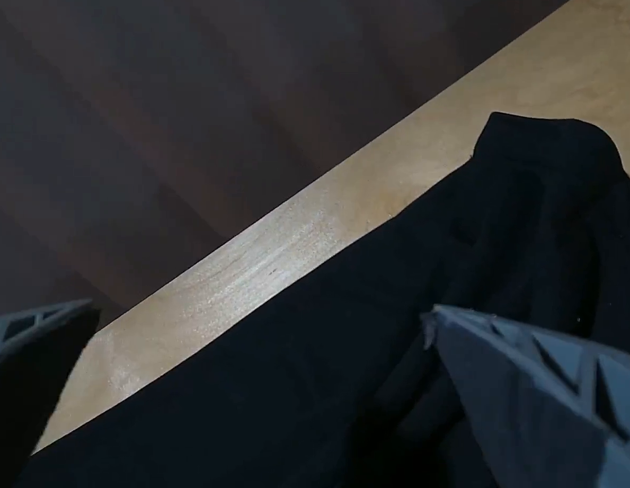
deeper of the spot at pixel (280, 176) and the spot at pixel (115, 476) - the spot at pixel (280, 176)
the spot at pixel (132, 205) to the spot at pixel (413, 178) depth separation - 24.1 inches
line length the spot at pixel (115, 476) to the spot at pixel (166, 275) - 30.9 inches
line length the spot at pixel (132, 205) to the spot at pixel (69, 11) - 14.0 inches
less depth (the spot at pixel (341, 113) vs the spot at pixel (69, 11)) - the spot at pixel (69, 11)
the spot at pixel (166, 275) depth estimate - 40.1 inches
